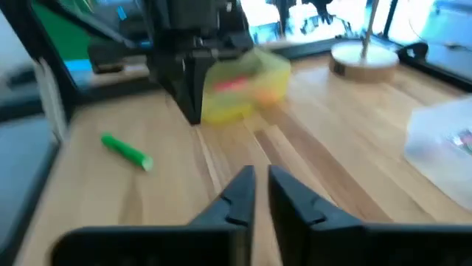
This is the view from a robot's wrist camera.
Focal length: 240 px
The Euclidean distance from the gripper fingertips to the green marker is 28.8 cm.
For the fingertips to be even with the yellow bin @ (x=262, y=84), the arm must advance 33.1 cm.
